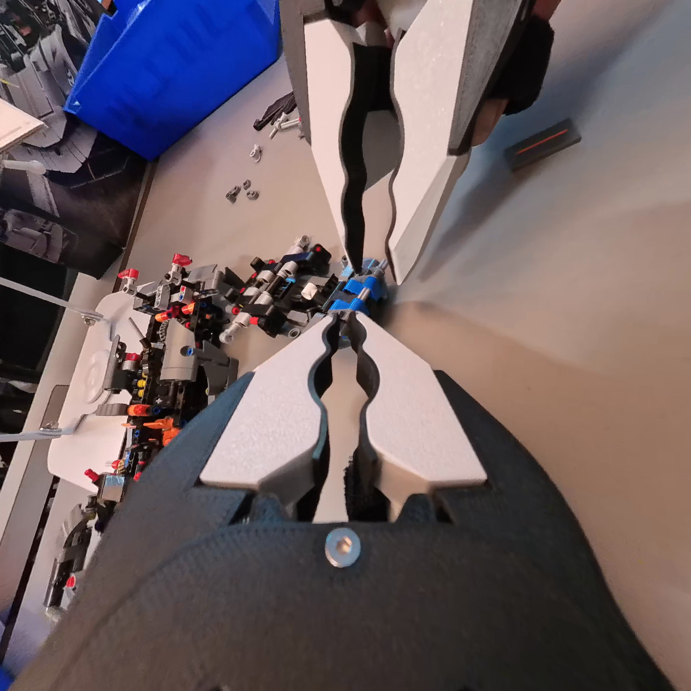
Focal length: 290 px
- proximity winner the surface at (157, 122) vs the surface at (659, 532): the surface at (659, 532)
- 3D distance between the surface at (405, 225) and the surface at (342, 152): 4.4 centimetres
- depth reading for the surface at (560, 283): 13.9 centimetres
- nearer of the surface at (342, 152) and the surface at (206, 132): the surface at (342, 152)
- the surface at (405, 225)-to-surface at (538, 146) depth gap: 3.2 centimetres
